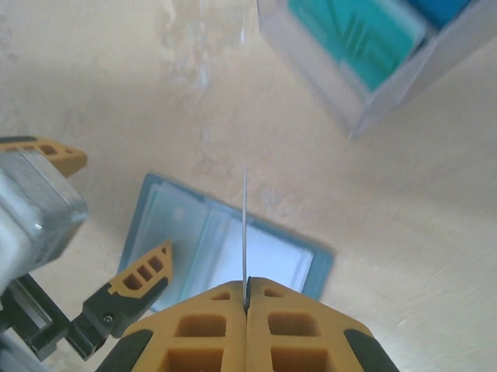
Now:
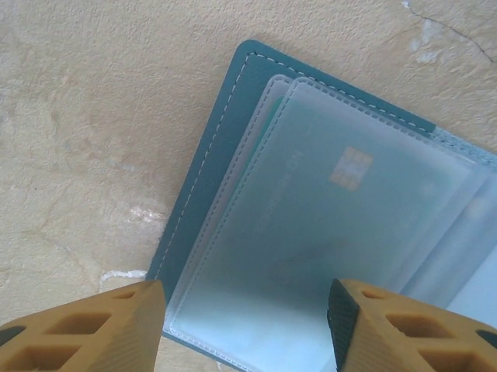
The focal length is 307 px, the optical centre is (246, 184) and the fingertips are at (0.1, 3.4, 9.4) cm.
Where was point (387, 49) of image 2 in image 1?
[195, 167]
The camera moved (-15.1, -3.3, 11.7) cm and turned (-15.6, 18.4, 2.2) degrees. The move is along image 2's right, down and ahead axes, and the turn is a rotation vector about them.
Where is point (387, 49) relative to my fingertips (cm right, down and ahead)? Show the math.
Match in image 1: (195, 167)
Lens distortion: small
With the camera's turn undone = (195, 167) rotated by (15.6, -18.4, -2.2) degrees = (74, 76)
Shift in x = 74 - 387 = -313 px
Pixels from centre = 74 - 246 = -172 px
Depth = (focal length * move right - pixels from centre * move ahead) / shift = (307 * (-15.1) - (-172) * 11.7) / (-313) = (-4635.7 - (-2012.4)) / (-313) = -2623.3 / (-313) = 8.4 cm
Right of the camera = (x - centre x) * depth / focal length = (387 - 246) * 8.4 / 307 = 3.9 cm
Down from the camera = (y - centre y) * depth / focal length = (49 - 184) * 8.4 / 307 = -3.7 cm
Offset = (right, down, depth) - fingertips = (3.9, -3.7, 8.4) - (0.1, 3.4, 9.4) = (3.8, -7.1, -1.0) cm
Would closing now pinch that exact spot? no
